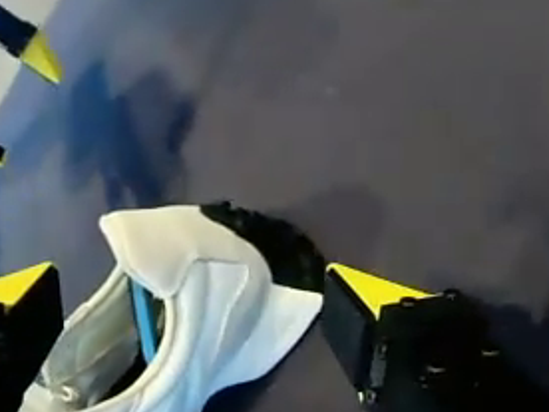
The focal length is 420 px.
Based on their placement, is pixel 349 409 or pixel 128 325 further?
pixel 128 325

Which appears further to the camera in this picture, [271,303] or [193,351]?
[271,303]

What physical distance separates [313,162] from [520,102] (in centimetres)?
13.6

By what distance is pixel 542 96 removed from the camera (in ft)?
0.62

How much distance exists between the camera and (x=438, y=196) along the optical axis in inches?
8.60

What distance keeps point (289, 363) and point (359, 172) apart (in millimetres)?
123

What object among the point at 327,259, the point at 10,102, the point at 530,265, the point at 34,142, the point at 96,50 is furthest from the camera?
the point at 10,102

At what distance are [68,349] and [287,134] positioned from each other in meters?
0.20

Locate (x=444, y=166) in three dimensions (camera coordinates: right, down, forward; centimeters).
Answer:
(9.5, -1.8, 21.9)

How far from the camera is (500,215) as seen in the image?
0.642 feet

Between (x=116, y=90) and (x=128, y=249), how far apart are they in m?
0.34

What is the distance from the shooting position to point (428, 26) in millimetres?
236

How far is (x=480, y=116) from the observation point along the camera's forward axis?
0.21m

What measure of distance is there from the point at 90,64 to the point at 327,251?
0.44 metres

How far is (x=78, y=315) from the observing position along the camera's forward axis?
225 millimetres

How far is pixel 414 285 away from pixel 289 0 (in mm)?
237

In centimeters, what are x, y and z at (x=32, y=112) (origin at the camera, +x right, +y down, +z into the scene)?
(-41.0, -14.9, 61.5)

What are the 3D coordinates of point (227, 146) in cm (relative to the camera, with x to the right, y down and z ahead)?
(-3.6, -4.6, 31.9)

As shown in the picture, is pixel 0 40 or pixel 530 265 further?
pixel 0 40

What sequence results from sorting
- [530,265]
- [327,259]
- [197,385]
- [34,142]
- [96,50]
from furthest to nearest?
[34,142], [96,50], [327,259], [197,385], [530,265]

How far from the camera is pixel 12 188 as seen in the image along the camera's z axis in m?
0.59

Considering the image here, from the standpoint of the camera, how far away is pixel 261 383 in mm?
257

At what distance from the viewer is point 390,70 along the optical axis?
248mm
